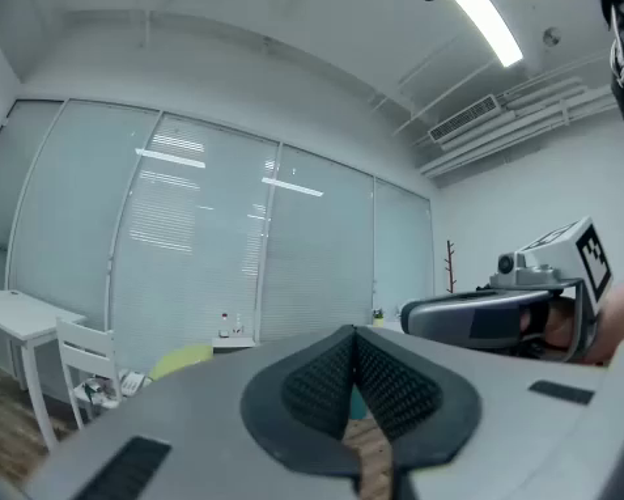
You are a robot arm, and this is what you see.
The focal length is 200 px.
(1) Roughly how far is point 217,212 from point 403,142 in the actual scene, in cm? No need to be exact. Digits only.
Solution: 253
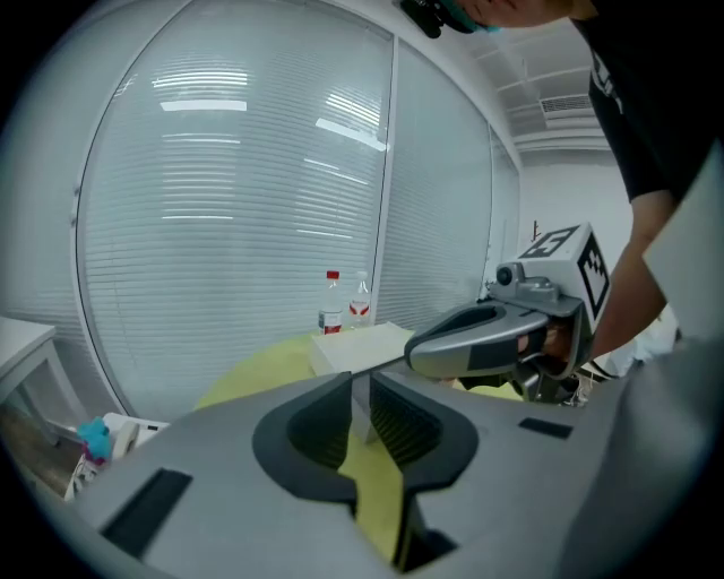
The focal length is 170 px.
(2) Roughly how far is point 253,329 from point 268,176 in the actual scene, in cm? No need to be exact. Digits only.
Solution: 51
